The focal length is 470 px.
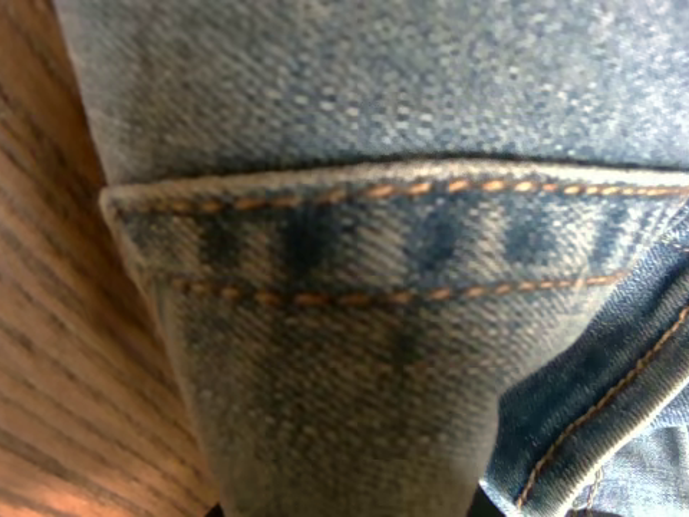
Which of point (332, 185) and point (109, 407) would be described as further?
point (109, 407)

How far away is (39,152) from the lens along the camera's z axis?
0.065 meters

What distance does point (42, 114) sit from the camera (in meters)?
0.063

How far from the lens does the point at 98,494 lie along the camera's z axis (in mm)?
99

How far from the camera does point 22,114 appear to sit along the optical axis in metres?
0.062

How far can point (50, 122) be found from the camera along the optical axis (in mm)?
64

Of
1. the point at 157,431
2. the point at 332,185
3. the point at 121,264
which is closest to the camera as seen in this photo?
the point at 332,185

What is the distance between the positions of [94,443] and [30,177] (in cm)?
5.5

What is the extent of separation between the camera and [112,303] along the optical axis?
8.1 centimetres

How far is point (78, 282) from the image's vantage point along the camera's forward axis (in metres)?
0.076

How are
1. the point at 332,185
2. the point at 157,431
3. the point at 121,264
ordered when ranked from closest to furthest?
the point at 332,185
the point at 121,264
the point at 157,431

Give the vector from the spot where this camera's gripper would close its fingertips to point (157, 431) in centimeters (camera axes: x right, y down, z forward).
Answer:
(-4.1, 0.3, 0.4)

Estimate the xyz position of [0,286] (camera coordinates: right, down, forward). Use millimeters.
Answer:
(-51, 4, 71)

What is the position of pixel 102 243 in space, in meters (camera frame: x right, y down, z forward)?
(-0.038, -0.002, 0.075)

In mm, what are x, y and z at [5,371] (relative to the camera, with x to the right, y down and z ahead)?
(-56, 19, 78)

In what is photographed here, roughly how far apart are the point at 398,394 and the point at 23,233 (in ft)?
0.191

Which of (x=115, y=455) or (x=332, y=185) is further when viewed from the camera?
(x=115, y=455)

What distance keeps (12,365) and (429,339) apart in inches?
2.69

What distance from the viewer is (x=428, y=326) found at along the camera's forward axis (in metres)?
0.060

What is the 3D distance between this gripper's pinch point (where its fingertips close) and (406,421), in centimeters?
3.5

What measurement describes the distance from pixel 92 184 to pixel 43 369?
0.035 meters

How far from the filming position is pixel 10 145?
63mm

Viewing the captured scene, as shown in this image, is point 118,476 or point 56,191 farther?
point 118,476

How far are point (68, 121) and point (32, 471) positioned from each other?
6.8cm
